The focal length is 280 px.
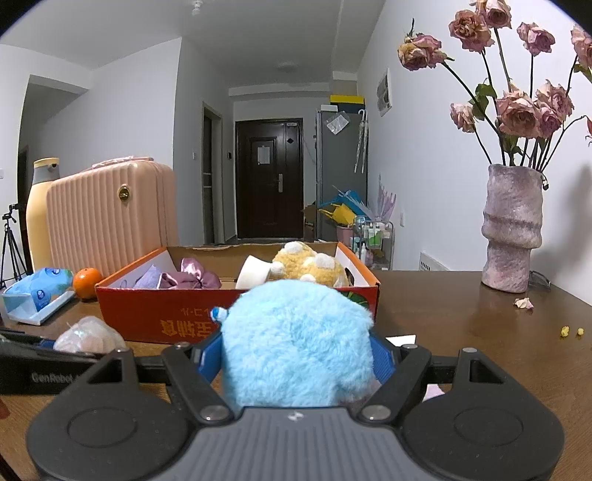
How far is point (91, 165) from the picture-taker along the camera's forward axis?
7.695 feet

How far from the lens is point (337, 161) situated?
9.021 feet

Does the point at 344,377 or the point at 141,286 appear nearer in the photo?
the point at 344,377

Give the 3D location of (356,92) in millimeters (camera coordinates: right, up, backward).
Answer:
(771, 2283, -3014)

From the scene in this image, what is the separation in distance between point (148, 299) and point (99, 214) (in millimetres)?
286

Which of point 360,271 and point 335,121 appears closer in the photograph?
point 360,271

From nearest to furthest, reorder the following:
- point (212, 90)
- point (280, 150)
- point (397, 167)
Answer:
point (397, 167), point (212, 90), point (280, 150)

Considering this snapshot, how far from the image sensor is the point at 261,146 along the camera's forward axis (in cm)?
431.6

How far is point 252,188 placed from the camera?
4.535m

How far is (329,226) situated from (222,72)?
2773mm

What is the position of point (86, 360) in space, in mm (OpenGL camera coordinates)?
(-113, -50, -109)

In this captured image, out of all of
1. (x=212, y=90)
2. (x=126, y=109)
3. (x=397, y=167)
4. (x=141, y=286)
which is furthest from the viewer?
(x=212, y=90)

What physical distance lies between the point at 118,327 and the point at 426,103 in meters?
1.563

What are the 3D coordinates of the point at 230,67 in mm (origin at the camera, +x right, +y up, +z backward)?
(-915, 2746, -2968)

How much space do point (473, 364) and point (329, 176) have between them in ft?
9.543

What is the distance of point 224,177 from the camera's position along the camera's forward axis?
13.081 ft

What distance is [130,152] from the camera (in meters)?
2.323

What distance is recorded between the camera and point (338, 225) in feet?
8.654

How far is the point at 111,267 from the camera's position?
437 mm

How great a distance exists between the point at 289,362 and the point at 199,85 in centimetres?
362.6

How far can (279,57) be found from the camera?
9.056 feet

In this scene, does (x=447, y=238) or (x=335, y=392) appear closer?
(x=335, y=392)

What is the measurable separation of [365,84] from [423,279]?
286.6 centimetres
